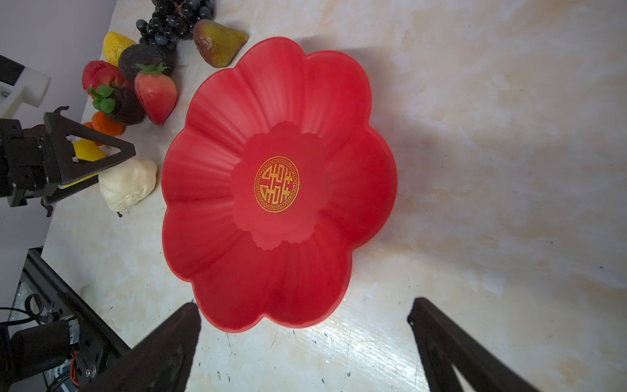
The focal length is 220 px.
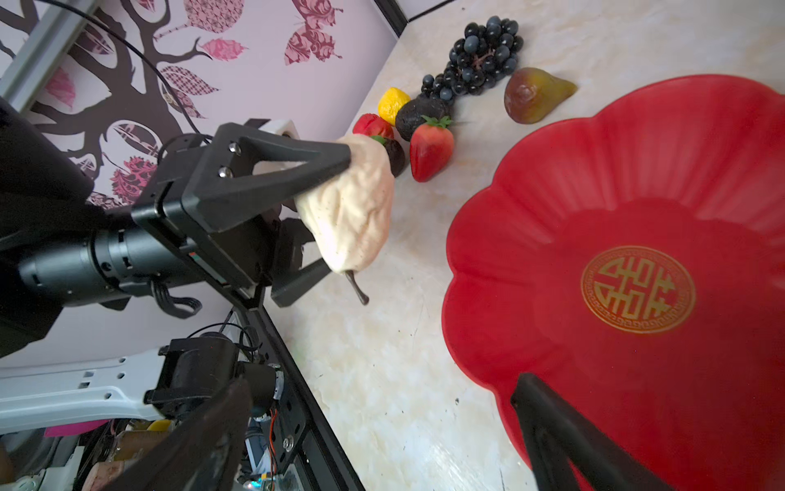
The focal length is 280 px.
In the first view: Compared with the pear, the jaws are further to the right in the image.
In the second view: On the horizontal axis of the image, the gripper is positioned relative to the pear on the left.
